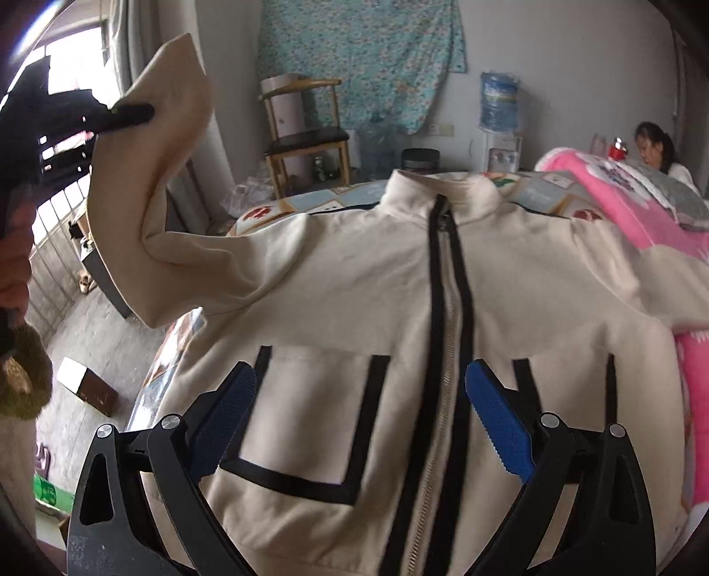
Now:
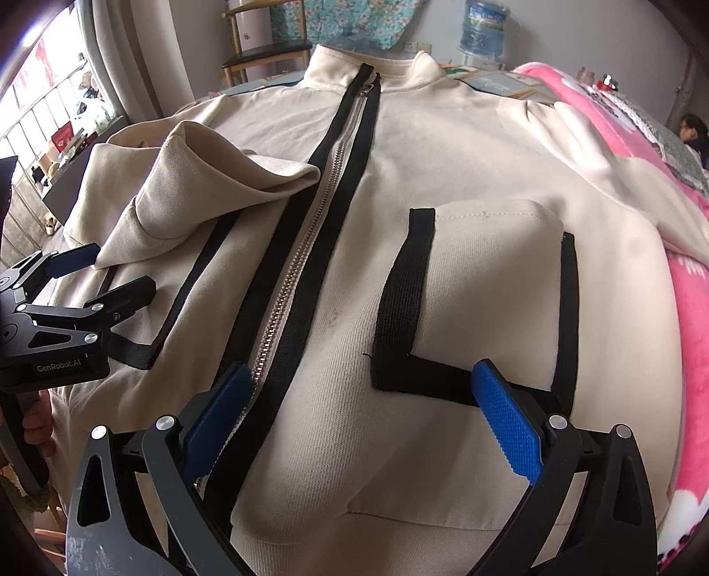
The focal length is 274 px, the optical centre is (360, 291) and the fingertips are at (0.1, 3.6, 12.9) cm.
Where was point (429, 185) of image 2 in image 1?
[520, 335]
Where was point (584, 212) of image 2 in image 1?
[621, 333]
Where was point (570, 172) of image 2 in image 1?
[611, 296]
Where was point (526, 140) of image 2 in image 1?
[575, 266]
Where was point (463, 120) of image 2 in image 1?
[528, 253]
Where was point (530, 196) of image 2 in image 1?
[587, 332]
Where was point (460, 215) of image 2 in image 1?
[547, 363]
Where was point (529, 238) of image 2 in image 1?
[590, 373]
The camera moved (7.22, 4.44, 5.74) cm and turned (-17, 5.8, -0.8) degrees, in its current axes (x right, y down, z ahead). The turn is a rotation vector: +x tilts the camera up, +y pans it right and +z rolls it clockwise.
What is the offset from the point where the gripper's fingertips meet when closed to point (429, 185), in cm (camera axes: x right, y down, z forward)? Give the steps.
Same point in image 1: (520, 335)
Lens distortion: too large to triangulate
Depth: about 16.1 cm
Right of the camera: about 4.4 cm
Down from the camera: about -6.7 cm
Offset = (right, down, depth) - fingertips = (4.4, -6.7, 16.1) - (0.1, 3.6, 12.9) = (4.3, -10.3, 3.2) cm
Between the fingers? no
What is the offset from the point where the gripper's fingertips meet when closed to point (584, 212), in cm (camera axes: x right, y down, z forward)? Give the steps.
Same point in image 1: (621, 333)
Lens distortion: too large to triangulate
Depth: about 14.1 cm
Right of the camera: about 16.1 cm
Down from the camera: about -5.6 cm
Offset = (right, down, depth) - fingertips = (16.1, -5.6, 14.1) - (0.1, 3.6, 12.9) = (16.0, -9.2, 1.2) cm
Between the fingers? no
